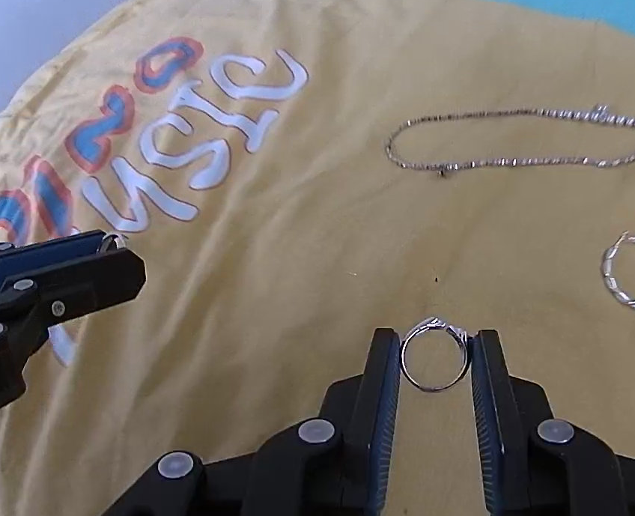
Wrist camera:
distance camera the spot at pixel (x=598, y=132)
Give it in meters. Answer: 0.226 m
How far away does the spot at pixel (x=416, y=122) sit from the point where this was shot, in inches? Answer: 10.9 in
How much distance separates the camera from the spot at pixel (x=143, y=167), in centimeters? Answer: 32.8 cm
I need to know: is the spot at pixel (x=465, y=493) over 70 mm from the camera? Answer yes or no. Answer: Yes
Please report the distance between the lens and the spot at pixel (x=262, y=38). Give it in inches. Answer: 15.5 in
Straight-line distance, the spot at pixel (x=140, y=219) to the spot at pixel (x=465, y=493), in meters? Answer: 0.248 m
